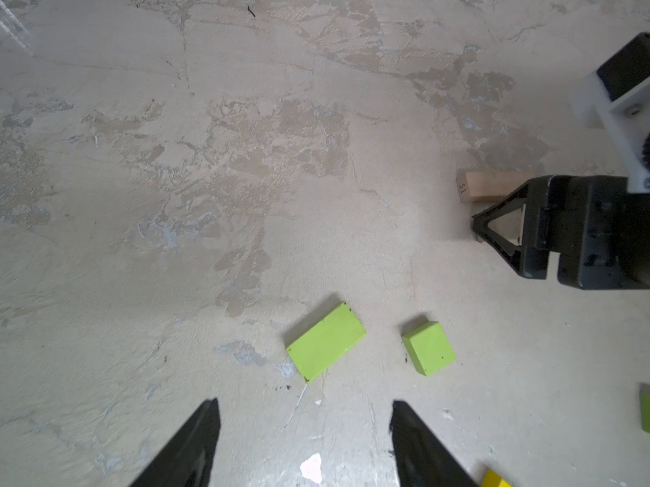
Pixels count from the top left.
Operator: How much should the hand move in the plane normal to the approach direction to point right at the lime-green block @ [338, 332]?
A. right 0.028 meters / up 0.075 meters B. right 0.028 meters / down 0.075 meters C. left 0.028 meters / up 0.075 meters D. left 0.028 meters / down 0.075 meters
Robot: B
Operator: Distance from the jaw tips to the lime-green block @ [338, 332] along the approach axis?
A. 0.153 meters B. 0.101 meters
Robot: B
